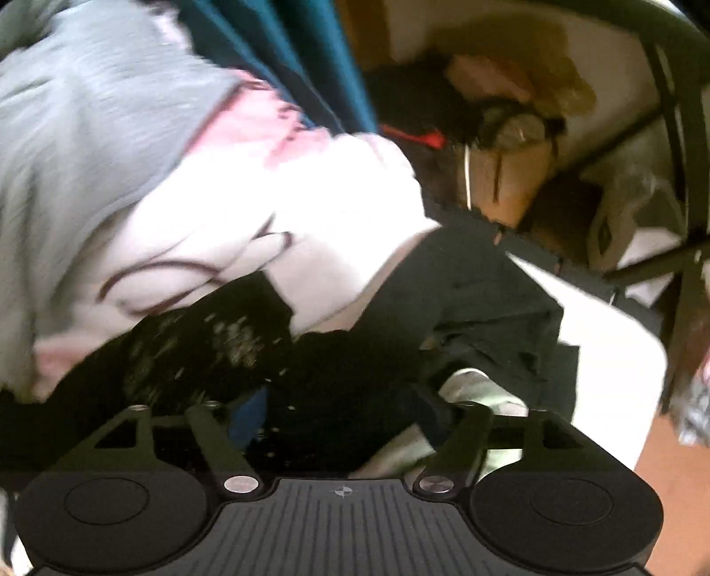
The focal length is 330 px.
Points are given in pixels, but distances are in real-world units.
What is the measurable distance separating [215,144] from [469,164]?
0.403 m

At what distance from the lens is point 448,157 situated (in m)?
0.457

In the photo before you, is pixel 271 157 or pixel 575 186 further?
pixel 575 186

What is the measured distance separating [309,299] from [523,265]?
6.03 inches

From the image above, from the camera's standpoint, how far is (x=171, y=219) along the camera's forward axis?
167 millimetres

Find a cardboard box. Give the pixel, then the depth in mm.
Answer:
[506, 177], 456 mm

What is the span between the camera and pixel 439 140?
45.6cm

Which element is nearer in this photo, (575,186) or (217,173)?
(217,173)

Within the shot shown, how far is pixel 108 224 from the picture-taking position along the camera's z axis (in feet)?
0.487

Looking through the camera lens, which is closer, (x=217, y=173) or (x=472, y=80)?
(x=217, y=173)

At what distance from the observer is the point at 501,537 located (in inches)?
1.55

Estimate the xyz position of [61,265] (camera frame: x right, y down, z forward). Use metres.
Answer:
(-0.155, -0.024, 0.138)

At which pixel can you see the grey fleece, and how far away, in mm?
(89, 124), 136 mm

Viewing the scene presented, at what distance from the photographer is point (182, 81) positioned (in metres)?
0.169

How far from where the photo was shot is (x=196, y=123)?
0.567 feet

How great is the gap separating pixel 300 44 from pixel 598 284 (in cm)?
30.9

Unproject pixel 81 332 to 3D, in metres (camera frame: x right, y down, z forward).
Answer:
(-0.154, 0.015, 0.157)

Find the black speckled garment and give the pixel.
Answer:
(213, 350)

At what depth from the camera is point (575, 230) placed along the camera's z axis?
600 millimetres

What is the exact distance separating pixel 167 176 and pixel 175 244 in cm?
4.2
